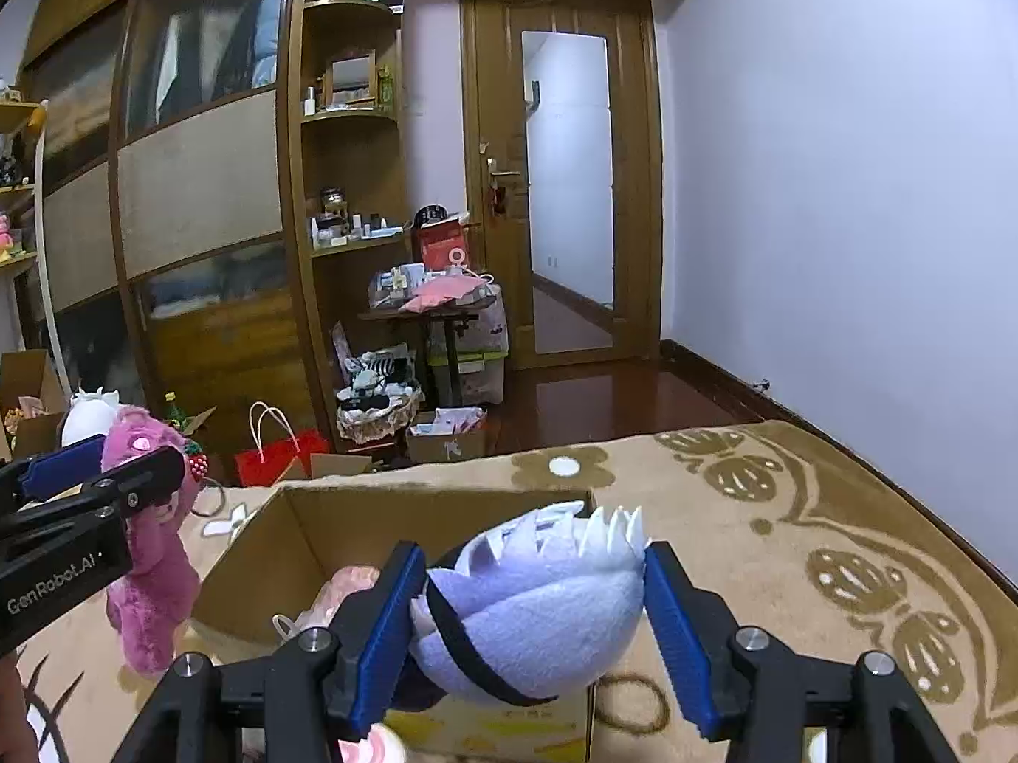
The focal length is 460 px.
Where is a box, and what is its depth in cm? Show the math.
Position in the image: (426, 448)
Edge pixels: (406, 437), (486, 437)
Span in the image = 486 − 406 = 80 px
Physical span ≈ 24.5 cm
Distance from the camera = focal length × physical span / span in the image = 460 × 24.5 / 80 = 140.9 cm
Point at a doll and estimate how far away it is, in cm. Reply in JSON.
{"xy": [159, 601], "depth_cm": 13.6}
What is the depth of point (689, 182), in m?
1.776
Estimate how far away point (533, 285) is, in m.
2.083
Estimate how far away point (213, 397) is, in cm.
135.3
